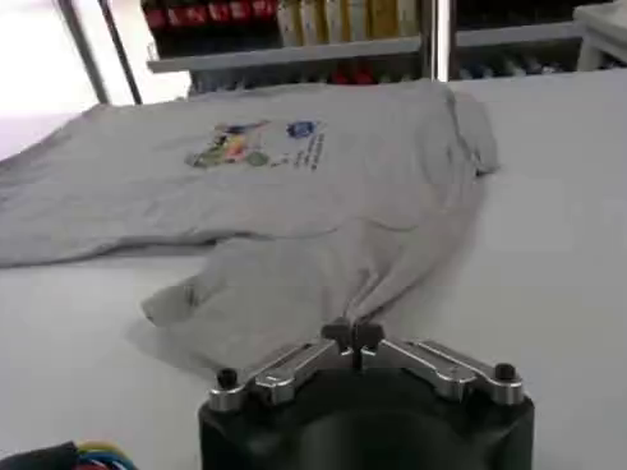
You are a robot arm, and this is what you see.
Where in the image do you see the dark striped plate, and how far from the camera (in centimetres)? I can't tell, because I don't see any dark striped plate.
Quick one: the surface at 415,304 nearer the lens than the surface at 622,33? Answer yes or no. yes
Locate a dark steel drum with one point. I can't answer that: there isn't a dark steel drum in the photo.
Identify the one closer to the camera: the cloth at 342,284 or the surface at 411,68. For the cloth at 342,284 versus the surface at 411,68, closer to the camera is the cloth at 342,284.
